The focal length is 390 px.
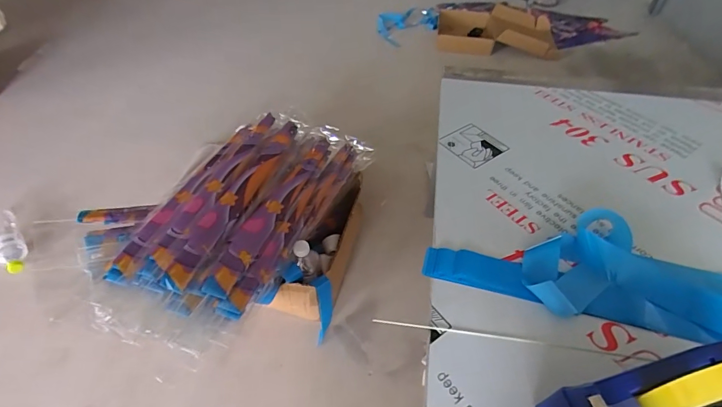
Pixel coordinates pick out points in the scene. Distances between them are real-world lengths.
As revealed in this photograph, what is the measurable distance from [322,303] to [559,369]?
1.722 ft

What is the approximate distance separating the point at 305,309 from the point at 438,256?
0.45m

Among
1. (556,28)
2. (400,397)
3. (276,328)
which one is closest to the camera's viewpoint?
(400,397)

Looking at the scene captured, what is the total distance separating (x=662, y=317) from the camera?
44.5 centimetres

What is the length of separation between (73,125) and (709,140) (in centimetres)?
192.7

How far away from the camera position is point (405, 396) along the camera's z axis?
807 mm

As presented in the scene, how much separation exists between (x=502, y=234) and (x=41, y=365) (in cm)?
100.3

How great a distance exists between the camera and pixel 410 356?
2.815ft

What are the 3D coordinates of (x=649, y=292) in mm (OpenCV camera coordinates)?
(350, 107, 462)

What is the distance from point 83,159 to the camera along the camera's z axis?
1.37 m

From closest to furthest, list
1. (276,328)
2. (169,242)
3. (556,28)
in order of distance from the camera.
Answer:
(169,242)
(276,328)
(556,28)

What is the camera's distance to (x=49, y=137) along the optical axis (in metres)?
1.47

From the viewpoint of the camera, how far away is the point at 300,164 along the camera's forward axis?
0.91m

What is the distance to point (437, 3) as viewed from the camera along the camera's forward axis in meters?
2.26

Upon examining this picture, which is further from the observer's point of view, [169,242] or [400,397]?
[400,397]

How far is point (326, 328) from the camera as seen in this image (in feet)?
2.93

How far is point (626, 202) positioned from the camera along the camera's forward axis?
0.58m

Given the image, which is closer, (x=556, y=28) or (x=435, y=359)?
(x=435, y=359)

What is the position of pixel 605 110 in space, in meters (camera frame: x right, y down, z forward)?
(0.476, -0.180, 0.737)

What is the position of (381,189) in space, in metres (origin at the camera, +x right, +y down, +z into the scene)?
(0.065, -0.043, 1.216)

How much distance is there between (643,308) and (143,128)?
1.61 m

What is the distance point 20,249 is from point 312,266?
0.78m

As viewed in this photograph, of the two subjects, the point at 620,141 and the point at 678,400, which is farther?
the point at 620,141
